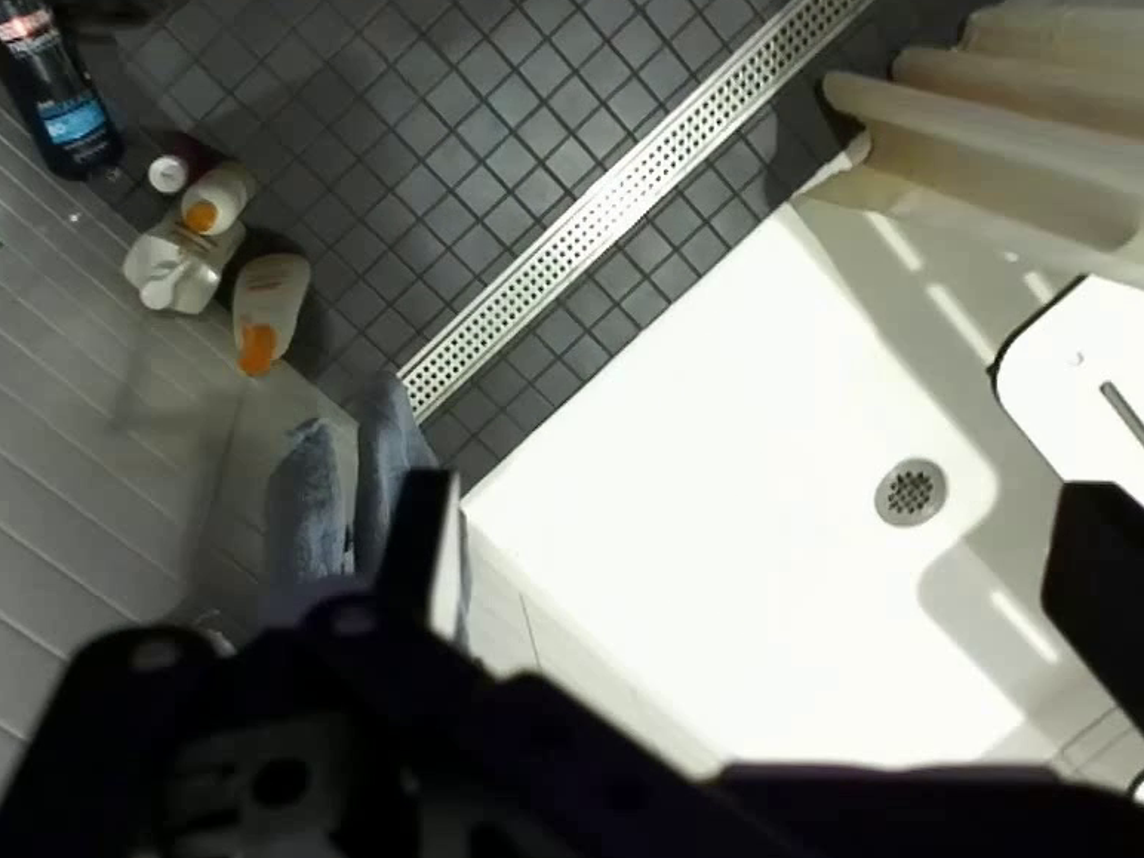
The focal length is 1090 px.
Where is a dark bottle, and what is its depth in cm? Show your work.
Pixel: (46, 76)
Opposite edges: (0, 81), (68, 40)
Span in pixels = √((68 - 0)² + (81 - 40)²) = 79 px
Real span ≈ 7.5 cm
Distance = focal length × real span / span in pixels = 1090 × 7.5 / 79 = 103.5 cm
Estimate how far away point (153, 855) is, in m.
0.084
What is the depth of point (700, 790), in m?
0.084
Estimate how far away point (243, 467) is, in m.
0.950
